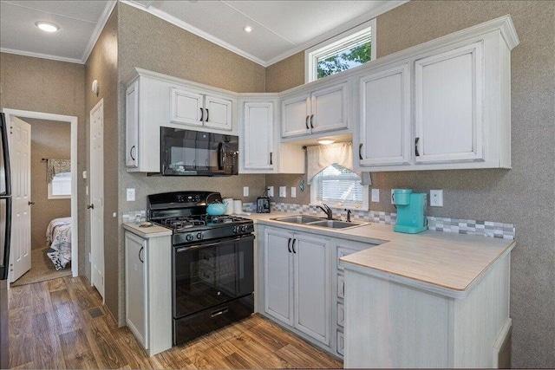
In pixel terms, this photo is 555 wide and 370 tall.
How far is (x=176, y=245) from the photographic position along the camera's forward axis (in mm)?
2145

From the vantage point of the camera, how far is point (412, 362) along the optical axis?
115cm

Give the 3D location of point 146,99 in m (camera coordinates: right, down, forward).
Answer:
(-1.10, -0.72, 2.31)

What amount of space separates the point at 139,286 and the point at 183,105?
1.60 metres

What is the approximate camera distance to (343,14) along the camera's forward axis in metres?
2.59

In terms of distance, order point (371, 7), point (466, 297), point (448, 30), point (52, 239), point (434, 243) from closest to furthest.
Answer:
point (466, 297) → point (434, 243) → point (448, 30) → point (371, 7) → point (52, 239)

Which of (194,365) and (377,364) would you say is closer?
(377,364)

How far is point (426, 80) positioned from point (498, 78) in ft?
1.26

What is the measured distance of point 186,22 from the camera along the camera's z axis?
9.30 ft

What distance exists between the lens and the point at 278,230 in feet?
8.23

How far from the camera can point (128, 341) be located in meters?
2.28

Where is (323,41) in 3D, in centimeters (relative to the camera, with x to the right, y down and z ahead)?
(50, -156, 298)

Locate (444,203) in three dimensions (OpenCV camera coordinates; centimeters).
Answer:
(126, 14, 207)

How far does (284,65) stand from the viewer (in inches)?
137

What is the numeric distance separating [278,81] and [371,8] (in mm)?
1381

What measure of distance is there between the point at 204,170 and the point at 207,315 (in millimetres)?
1304

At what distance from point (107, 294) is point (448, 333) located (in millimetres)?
3082

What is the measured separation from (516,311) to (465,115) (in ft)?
4.27

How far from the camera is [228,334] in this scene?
2377 millimetres

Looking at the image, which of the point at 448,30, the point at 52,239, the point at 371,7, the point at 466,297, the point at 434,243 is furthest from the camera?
the point at 52,239

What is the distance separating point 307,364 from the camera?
1999 millimetres

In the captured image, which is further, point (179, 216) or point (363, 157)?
point (179, 216)

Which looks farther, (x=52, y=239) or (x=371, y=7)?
(x=52, y=239)
